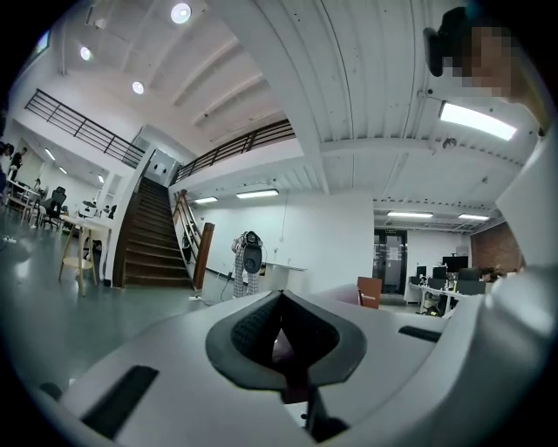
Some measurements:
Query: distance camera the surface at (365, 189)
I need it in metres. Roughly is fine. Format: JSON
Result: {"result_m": 2.48}
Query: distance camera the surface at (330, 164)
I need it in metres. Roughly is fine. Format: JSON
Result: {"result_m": 2.14}
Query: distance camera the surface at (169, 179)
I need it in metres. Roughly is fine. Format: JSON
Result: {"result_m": 5.36}
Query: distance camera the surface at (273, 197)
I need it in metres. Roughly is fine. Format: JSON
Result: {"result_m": 3.48}
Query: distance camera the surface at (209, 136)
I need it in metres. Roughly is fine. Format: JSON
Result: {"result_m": 5.67}
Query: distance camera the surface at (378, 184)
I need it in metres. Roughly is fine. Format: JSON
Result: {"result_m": 2.30}
